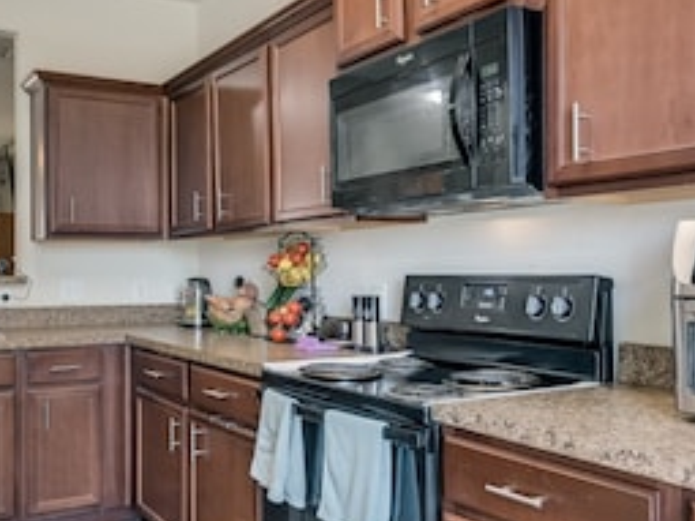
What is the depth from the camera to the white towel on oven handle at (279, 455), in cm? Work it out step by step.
Opposite edges: (279, 391), (279, 504)
True size across the view ~ 30.9 cm
Size in pixels = 504 - 391 = 113 px
Focal length ~ 760 px
Depth = focal length * true size / size in pixels = 760 * 30.9 / 113 = 207.8 cm
